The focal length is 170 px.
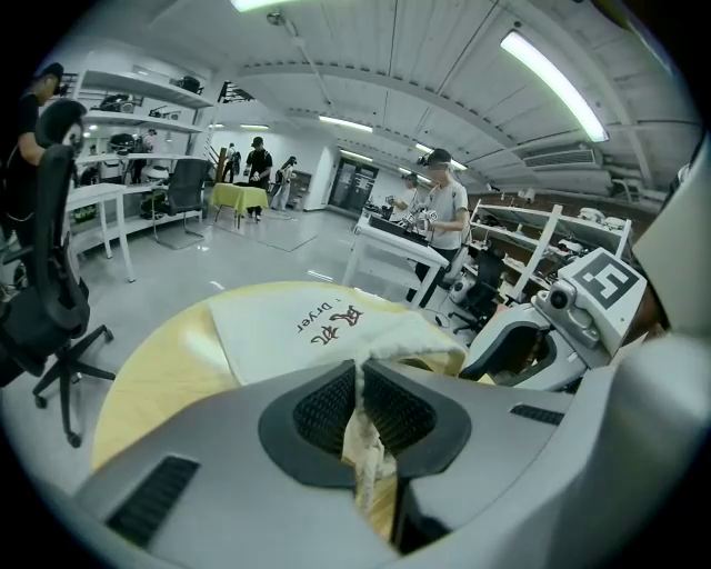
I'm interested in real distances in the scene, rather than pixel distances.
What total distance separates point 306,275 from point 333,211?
14.731ft

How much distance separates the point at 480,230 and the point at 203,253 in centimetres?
493.8

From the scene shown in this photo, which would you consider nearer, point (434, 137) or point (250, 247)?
point (250, 247)

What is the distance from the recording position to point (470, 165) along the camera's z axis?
338.9cm

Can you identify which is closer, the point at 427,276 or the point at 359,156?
the point at 427,276

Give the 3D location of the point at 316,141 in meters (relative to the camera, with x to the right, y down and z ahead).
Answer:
(-1.334, -4.550, 4.516)

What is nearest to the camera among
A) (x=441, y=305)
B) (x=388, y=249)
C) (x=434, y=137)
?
(x=388, y=249)

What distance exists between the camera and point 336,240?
139.28 inches

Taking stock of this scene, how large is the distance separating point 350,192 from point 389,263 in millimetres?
5141

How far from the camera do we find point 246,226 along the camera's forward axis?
2.706m

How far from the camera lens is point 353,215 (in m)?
5.653

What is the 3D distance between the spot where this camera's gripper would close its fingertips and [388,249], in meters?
0.966

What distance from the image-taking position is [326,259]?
254.5 centimetres

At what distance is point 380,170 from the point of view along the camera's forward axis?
5153 mm

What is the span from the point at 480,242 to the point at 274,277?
12.122 ft

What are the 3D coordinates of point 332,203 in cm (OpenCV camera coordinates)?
(-86.1, -273.8, 568.3)

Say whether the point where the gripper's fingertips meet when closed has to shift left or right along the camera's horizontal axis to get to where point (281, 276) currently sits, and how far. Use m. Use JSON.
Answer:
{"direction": "left", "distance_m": 0.842}

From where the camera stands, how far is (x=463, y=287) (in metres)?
2.613

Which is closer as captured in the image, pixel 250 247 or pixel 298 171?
pixel 250 247

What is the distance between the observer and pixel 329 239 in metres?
3.461

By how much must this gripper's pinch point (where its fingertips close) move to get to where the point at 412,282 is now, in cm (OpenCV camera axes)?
(38.0, -3.6, 102.4)

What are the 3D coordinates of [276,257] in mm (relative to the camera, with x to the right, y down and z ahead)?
(-1071, -307, 2098)

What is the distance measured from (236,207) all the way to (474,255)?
4.617 metres

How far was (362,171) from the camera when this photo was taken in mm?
5221

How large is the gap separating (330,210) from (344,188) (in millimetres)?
937

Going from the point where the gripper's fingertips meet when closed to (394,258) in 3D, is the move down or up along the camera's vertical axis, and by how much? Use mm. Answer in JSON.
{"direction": "up", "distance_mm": 249}

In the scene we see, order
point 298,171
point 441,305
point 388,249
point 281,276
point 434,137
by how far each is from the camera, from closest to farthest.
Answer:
point 388,249, point 281,276, point 441,305, point 434,137, point 298,171
